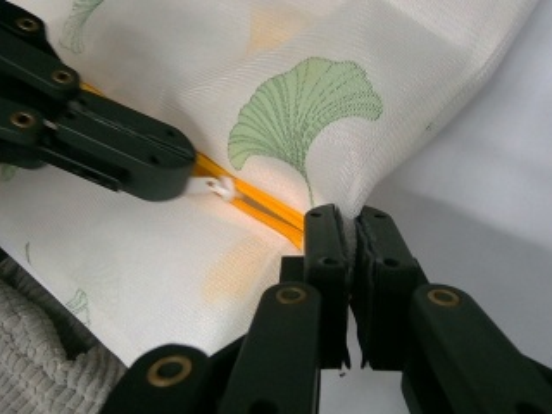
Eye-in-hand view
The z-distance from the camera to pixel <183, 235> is 6 in.
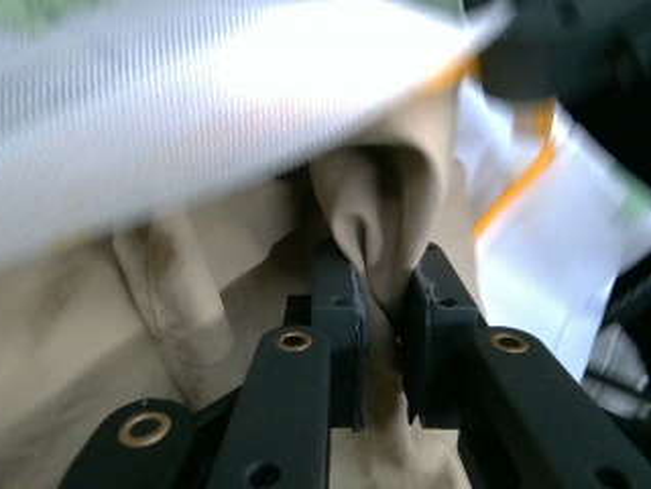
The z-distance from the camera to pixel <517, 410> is 2 in.
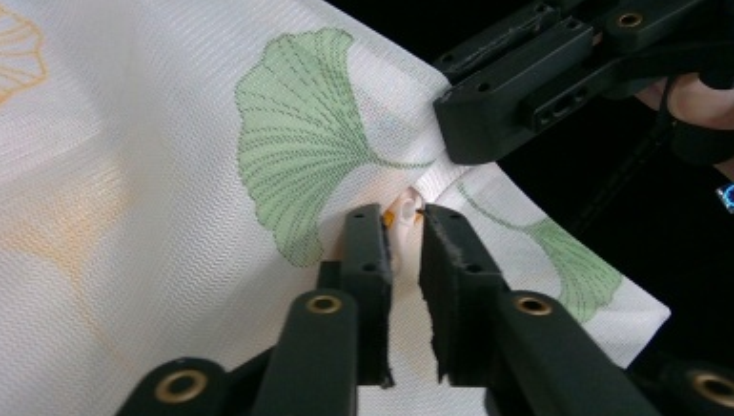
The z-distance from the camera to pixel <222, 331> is 4 in.
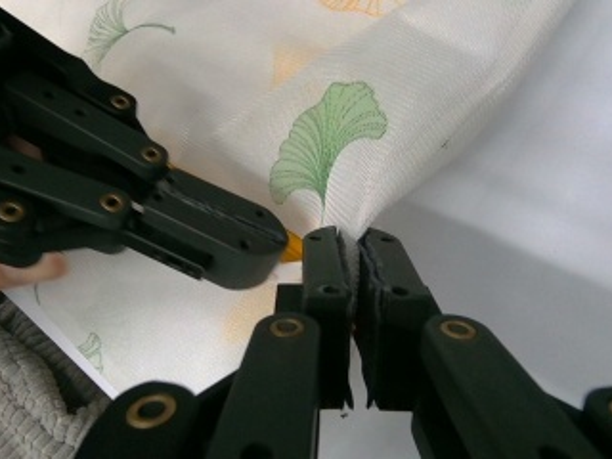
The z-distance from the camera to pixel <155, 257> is 5 in.
